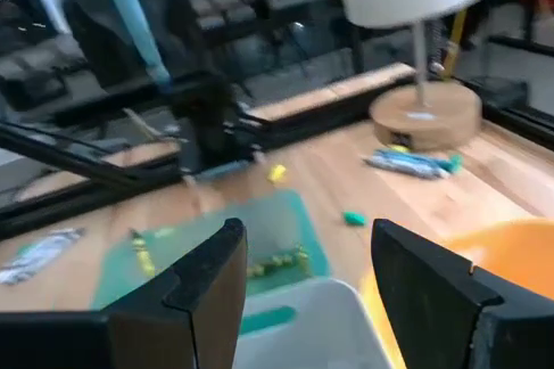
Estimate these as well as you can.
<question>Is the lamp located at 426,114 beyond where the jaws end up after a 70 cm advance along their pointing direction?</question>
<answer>no</answer>
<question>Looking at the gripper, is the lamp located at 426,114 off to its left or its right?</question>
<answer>right</answer>
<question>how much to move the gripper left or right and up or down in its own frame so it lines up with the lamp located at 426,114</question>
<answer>18.1 cm to the right / 4.7 cm down</answer>
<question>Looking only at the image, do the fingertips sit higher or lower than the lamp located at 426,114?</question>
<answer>lower</answer>
